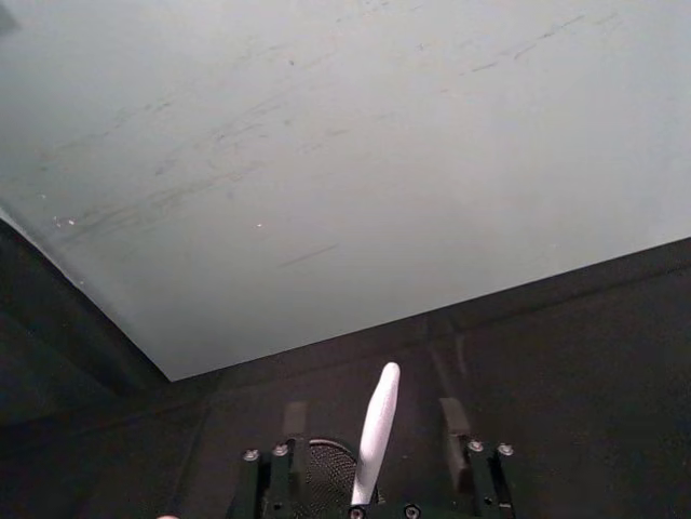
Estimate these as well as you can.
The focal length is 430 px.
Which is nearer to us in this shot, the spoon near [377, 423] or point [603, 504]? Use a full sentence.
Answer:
Looking at the spoon near [377, 423] and point [603, 504], the camera sits closer to the spoon near [377, 423].
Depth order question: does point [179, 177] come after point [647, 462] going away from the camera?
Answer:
Yes.
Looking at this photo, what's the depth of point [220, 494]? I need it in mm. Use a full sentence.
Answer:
In camera coordinates, point [220, 494] has a depth of 373 millimeters.
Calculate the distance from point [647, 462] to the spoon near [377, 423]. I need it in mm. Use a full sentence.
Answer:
A string stretched from point [647, 462] to the spoon near [377, 423] would measure 206 millimeters.
